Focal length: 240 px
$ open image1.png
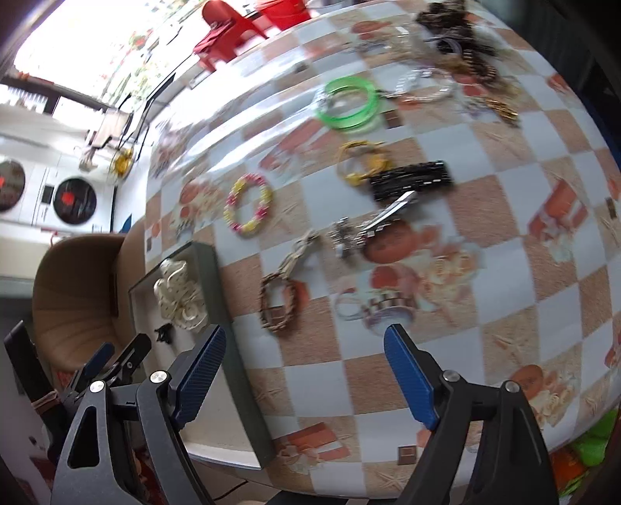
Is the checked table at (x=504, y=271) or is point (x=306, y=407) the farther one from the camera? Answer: Point (x=306, y=407).
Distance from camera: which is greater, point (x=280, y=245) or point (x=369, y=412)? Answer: Point (x=280, y=245).
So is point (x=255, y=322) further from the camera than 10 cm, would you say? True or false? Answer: True.
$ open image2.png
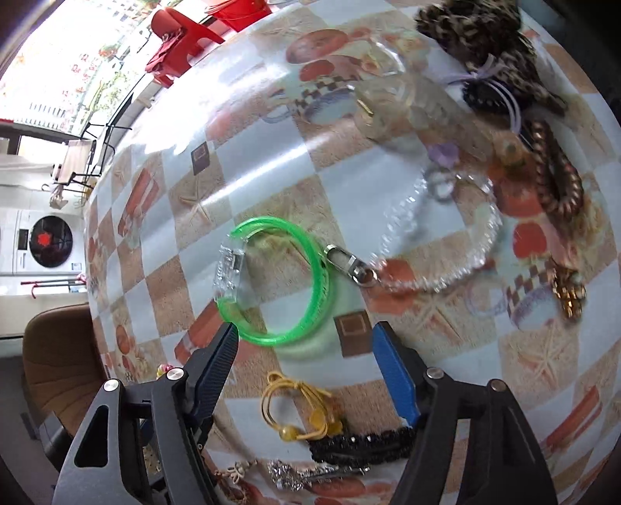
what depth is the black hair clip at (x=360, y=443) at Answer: Approx. 11.5 cm.
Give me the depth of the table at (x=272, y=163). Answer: Approx. 14.8 cm.
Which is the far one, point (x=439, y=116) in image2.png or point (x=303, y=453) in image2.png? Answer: Point (x=303, y=453) in image2.png.
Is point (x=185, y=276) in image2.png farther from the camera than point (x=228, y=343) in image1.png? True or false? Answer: False.
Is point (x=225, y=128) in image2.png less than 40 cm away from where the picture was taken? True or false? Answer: True.
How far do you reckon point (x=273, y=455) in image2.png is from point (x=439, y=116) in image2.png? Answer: Approx. 25.9 cm.
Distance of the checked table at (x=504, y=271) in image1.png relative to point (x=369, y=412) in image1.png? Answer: Approx. 18.3 cm.
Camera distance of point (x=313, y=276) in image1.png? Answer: Approx. 23.4 cm.
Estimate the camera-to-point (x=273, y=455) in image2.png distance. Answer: Approx. 14.8 cm.
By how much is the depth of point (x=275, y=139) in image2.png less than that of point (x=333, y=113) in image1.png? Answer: 9.3 cm.
